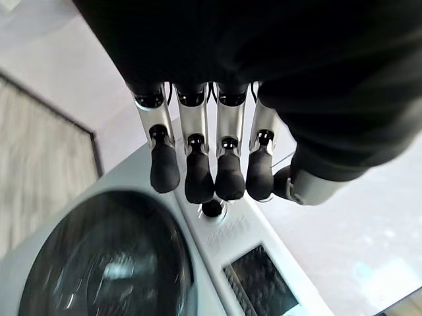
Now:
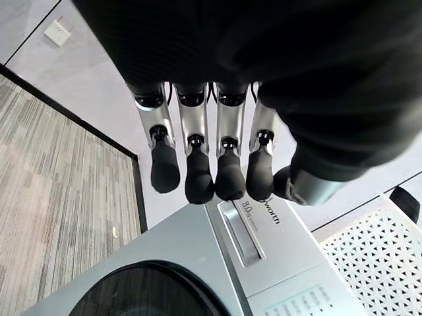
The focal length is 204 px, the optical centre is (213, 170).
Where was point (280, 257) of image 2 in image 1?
hidden
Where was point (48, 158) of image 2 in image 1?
[1, 131]
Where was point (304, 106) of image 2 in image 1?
on the gripper
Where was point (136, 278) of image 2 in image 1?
[100, 211]
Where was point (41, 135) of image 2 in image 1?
out of view
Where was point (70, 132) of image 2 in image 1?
[22, 106]
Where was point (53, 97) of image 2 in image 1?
[1, 69]
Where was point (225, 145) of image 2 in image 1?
on the gripper
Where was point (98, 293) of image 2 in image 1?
[68, 227]
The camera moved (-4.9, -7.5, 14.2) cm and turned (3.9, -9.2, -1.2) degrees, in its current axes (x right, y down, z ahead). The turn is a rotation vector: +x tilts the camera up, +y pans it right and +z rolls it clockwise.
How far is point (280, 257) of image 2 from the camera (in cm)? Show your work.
Match in image 1: hidden, so can't triangulate
Estimated depth ≈ 31.3 cm
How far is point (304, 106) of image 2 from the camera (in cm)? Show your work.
Match in image 1: it moves with the camera, so can't triangulate
Estimated depth ≈ 6.1 cm
